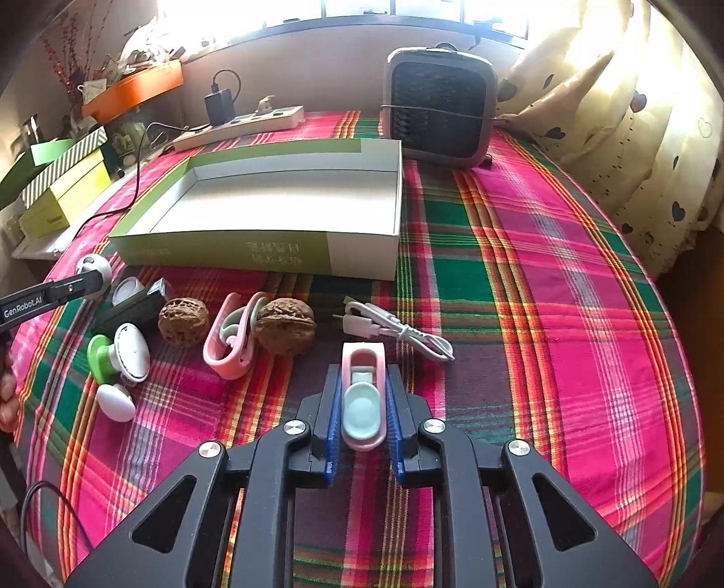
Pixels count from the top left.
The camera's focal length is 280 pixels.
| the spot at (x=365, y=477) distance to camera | 10.0cm |
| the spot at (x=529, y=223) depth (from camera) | 20.9cm |
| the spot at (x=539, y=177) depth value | 27.6cm |
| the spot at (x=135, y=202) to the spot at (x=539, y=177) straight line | 53.3cm |
